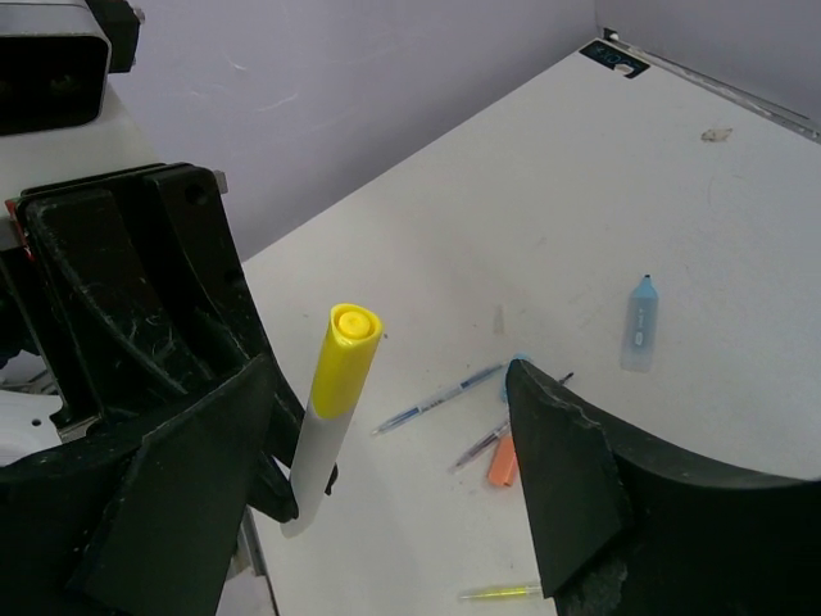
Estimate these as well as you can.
Prompt: How far is the blue pen at pixel (482, 375) from my fingertips, in m? Return JSON.
Response: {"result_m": 0.364}

Prompt: How far is the orange cap from my fingertips, in m? Return JSON.
Response: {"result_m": 0.317}

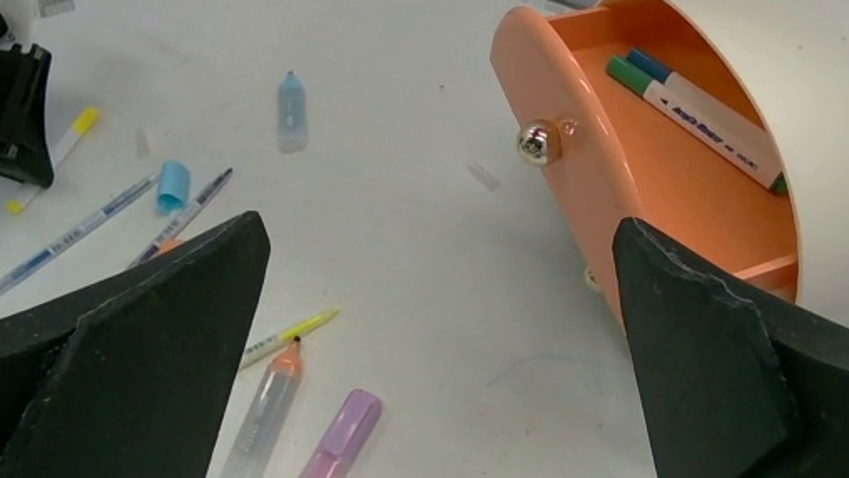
Prompt: How far is the purple pen from my fingertips, in m? Return JSON.
Response: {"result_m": 0.322}

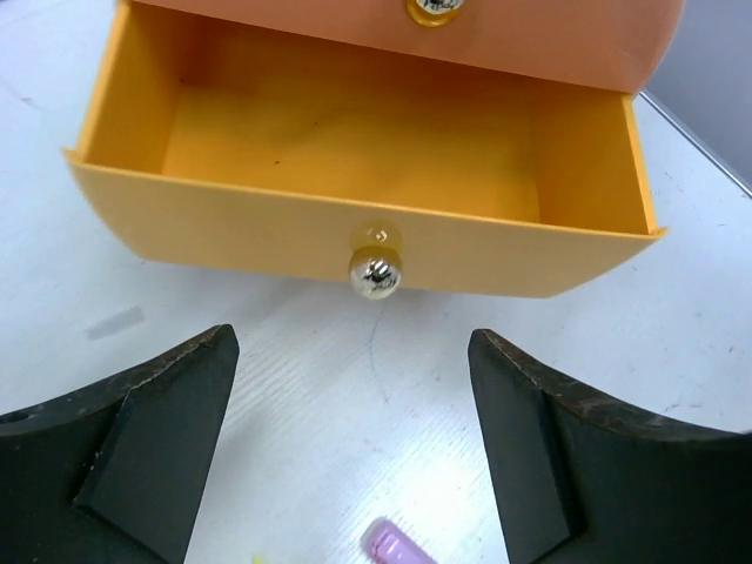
Prompt: How far is the yellow drawer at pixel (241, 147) from my fingertips, in m? Return JSON.
Response: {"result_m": 0.140}

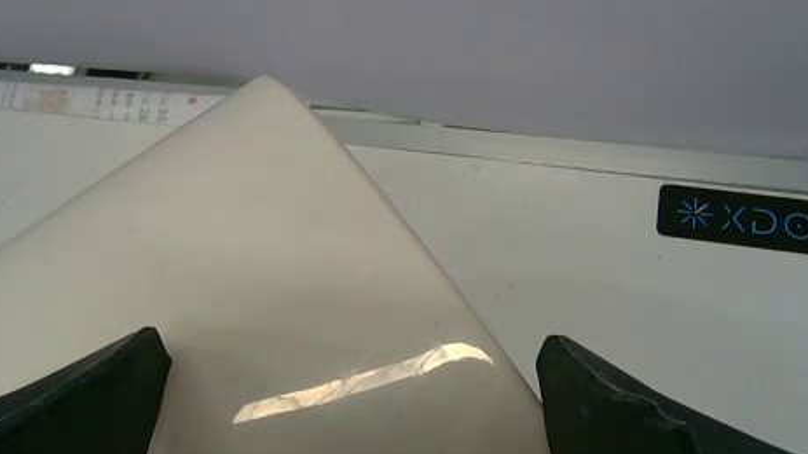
Prompt: How far is the label at pixel (749, 220) from my fingertips, in m? Return JSON.
Response: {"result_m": 0.338}

